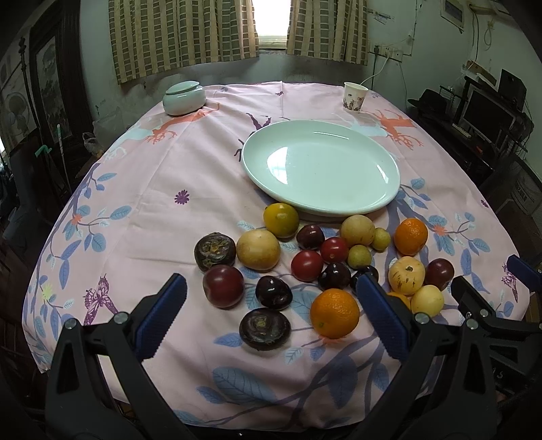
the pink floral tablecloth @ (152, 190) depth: 30 centimeters.
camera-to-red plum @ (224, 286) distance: 17 centimeters.
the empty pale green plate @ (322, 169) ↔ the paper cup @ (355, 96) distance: 33 centimeters.
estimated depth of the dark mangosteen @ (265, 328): 16 centimeters.
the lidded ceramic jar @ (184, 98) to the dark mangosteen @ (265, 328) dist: 60 centimeters.
